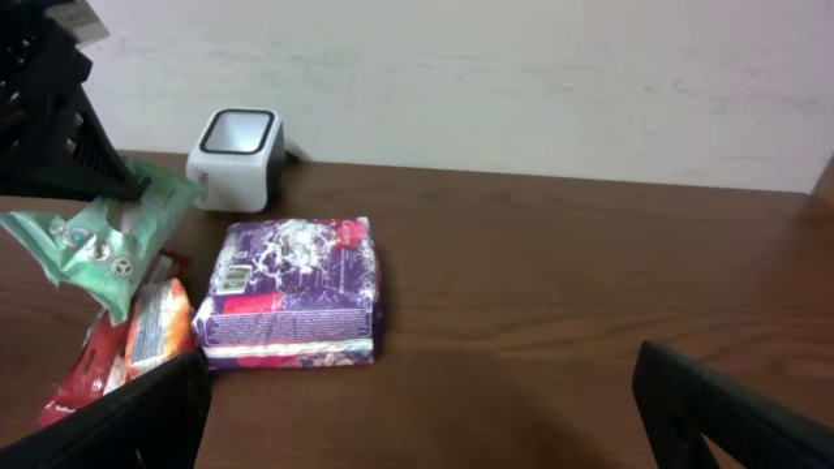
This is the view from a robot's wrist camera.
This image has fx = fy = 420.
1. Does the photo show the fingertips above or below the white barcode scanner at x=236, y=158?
The fingertips appear below the white barcode scanner at x=236, y=158 in the photo.
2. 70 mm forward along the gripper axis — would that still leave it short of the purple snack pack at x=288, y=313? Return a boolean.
true
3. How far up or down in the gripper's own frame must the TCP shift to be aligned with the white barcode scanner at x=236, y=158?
In the gripper's own frame, the vertical correction needed to align with the white barcode scanner at x=236, y=158 is 45 mm down.
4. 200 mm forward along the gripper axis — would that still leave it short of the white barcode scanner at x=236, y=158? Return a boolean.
true
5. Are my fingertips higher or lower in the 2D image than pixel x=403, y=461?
In the 2D image, the fingertips appear higher than pixel x=403, y=461.
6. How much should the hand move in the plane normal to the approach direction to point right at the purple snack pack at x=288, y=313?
To line the gripper up with the purple snack pack at x=288, y=313 in its own frame, it should move 80 mm to the left and 87 mm down.
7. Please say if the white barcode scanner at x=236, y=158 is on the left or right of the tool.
In this image, the white barcode scanner at x=236, y=158 sits on the gripper's left.
